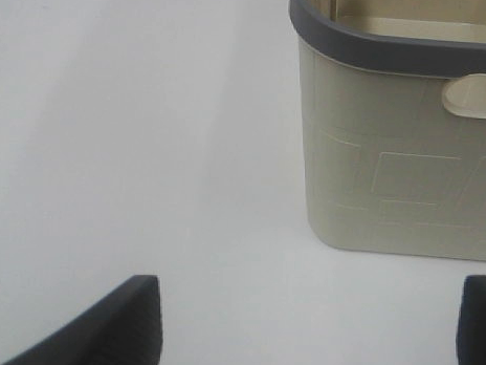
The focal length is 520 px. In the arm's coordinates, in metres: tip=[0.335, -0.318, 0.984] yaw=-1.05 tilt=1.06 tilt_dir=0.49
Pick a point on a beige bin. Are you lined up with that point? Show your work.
Beige bin: pixel (468, 152)
Spot straight below the gripper: below the picture
Offset right in the picture ≈ 0.098 m
Offset up in the picture ≈ 0.144 m
Picture right, in the arm's axes = (cos(yaw), sin(yaw)) = (cos(-1.05), sin(-1.05)) = (0.498, -0.867)
Picture up, in the arm's axes = (-sin(yaw), cos(yaw)) = (0.867, 0.498)
Move = offset right × picture right + offset up × picture up = 0.098 × (0.498, -0.867) + 0.144 × (0.867, 0.498) = (0.174, -0.013) m
Target = tip + move = (0.335, -0.318) + (0.174, -0.013) = (0.509, -0.331) m
Distance to move = √(0.174² + (-0.013)²) = 0.174 m
Lined up (within 0.02 m)? 0.174 ≥ 0.02, so no
